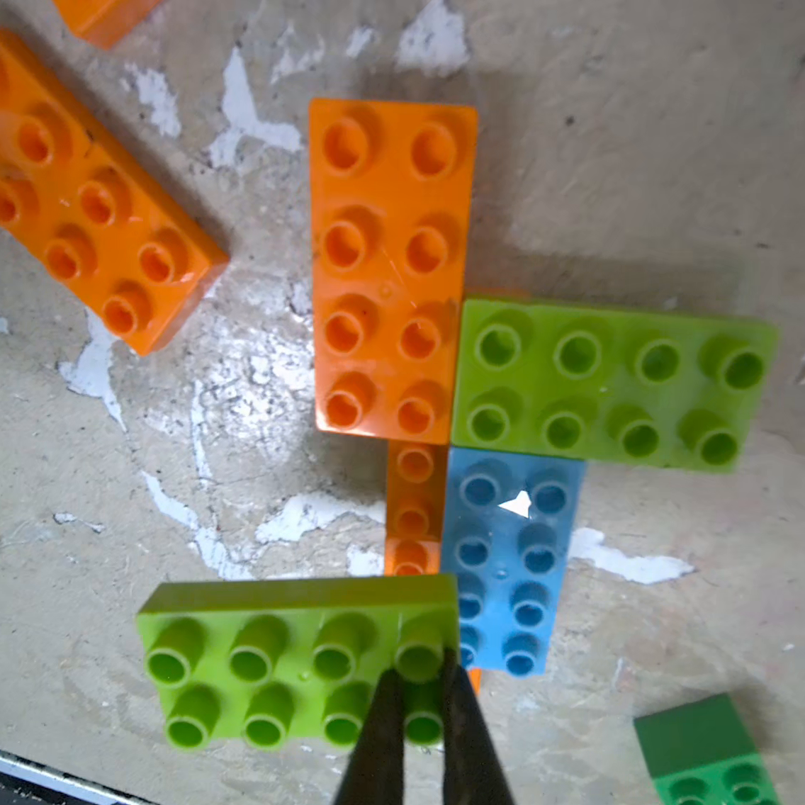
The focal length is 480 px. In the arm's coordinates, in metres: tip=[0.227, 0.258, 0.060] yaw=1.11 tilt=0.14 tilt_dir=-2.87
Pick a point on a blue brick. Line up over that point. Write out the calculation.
Blue brick: at (510, 567)
Going straight down, the gripper lands at: (434, 570)
Gap right in the picture ≈ 0.020 m
Gap up in the picture ≈ 0.005 m
Picture right, in the arm's axes = (cos(yaw), sin(yaw)) = (cos(1.11), sin(1.11)) = (0.445, 0.896)
Picture up, in the arm's axes = (-sin(yaw), cos(yaw)) = (-0.896, 0.445)
Move = gap right × picture right + gap up × picture up = 0.020 × (0.445, 0.896) + 0.005 × (-0.896, 0.445) = (0.004, 0.020) m
Target = tip + move = (0.227, 0.258) + (0.004, 0.020) = (0.231, 0.278) m
Length of the move = √(0.004² + 0.020²) = 0.02040 m
Already lined up (within 0.02 m)? 0.02040 ≥ 0.02, so no
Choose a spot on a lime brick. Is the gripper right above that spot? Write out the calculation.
Lime brick: at (613, 383)
Going straight down, the gripper lands at: (434, 570)
Gap right in the picture ≈ 0.038 m
Gap up in the picture ≈ 0.052 m
Picture right, in the arm's axes = (cos(yaw), sin(yaw)) = (cos(1.11), sin(1.11)) = (0.445, 0.896)
Picture up, in the arm's axes = (-sin(yaw), cos(yaw)) = (-0.896, 0.445)
Move = gap right × picture right + gap up × picture up = 0.038 × (0.445, 0.896) + 0.052 × (-0.896, 0.445) = (-0.030, 0.057) m
Target = tip + move = (0.227, 0.258) + (-0.030, 0.057) = (0.197, 0.315) m
Length of the move = √((-0.030)² + 0.057²) = 0.064 m
Lined up (within 0.02 m)? 0.064 ≥ 0.02, so no
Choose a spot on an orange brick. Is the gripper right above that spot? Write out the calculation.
Orange brick: at (393, 271)
Going straight down, the gripper lands at: (434, 570)
Gap right in the picture ≈ -0.010 m
Gap up in the picture ≈ 0.073 m
Picture right, in the arm's axes = (cos(yaw), sin(yaw)) = (cos(1.11), sin(1.11)) = (0.445, 0.896)
Picture up, in the arm's axes = (-sin(yaw), cos(yaw)) = (-0.896, 0.445)
Move = gap right × picture right + gap up × picture up = -0.010 × (0.445, 0.896) + 0.073 × (-0.896, 0.445) = (-0.070, 0.024) m
Target = tip + move = (0.227, 0.258) + (-0.070, 0.024) = (0.157, 0.282) m
Length of the move = √((-0.070)² + 0.024²) = 0.074 m
Lined up (within 0.02 m)? 0.074 ≥ 0.02, so no
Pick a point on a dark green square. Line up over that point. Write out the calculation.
Dark green square: at (705, 766)
Going straight down, the gripper lands at: (434, 570)
Gap right in the picture ≈ 0.083 m
Gap up in the picture ≈ -0.058 m
Picture right, in the arm's axes = (cos(yaw), sin(yaw)) = (cos(1.11), sin(1.11)) = (0.445, 0.896)
Picture up, in the arm's axes = (-sin(yaw), cos(yaw)) = (-0.896, 0.445)
Move = gap right × picture right + gap up × picture up = 0.083 × (0.445, 0.896) + (-0.058) × (-0.896, 0.445) = (0.089, 0.049) m
Target = tip + move = (0.227, 0.258) + (0.089, 0.049) = (0.316, 0.307) m
Length of the move = √(0.089² + 0.049²) = 0.102 m
Already lined up (within 0.02 m)? 0.102 ≥ 0.02, so no
